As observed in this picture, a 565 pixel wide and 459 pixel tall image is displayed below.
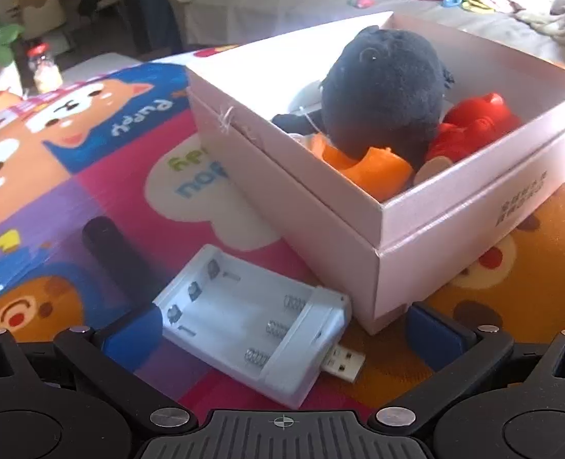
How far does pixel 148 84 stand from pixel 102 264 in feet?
0.806

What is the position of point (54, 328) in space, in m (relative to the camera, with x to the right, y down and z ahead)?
(-0.120, 0.053, 0.172)

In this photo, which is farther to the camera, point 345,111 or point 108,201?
point 108,201

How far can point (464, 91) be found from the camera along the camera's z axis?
265 mm

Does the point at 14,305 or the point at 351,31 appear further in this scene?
the point at 351,31

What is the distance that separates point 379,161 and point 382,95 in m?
0.034

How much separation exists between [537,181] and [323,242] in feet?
0.383

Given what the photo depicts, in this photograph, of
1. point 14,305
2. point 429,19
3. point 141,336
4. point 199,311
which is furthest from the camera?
point 429,19

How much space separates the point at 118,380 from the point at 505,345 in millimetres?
91

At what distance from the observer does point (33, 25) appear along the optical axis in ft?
8.454

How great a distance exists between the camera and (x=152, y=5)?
1.714 m

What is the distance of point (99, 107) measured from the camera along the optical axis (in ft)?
1.125

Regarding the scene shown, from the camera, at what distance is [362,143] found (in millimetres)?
192

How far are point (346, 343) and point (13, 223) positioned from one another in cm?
23.9

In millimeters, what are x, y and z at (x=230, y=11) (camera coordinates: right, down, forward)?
(-203, -849, 1317)

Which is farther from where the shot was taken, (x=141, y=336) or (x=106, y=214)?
(x=106, y=214)

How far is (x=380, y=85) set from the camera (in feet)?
0.577

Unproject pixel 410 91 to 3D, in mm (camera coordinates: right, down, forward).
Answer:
(65, -69, 177)

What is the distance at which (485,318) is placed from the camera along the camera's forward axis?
149 millimetres

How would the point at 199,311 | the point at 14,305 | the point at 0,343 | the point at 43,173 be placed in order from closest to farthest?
1. the point at 0,343
2. the point at 199,311
3. the point at 14,305
4. the point at 43,173

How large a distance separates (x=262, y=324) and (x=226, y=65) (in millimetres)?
179

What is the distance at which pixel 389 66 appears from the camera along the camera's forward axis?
17.5 centimetres

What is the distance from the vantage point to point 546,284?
0.506ft
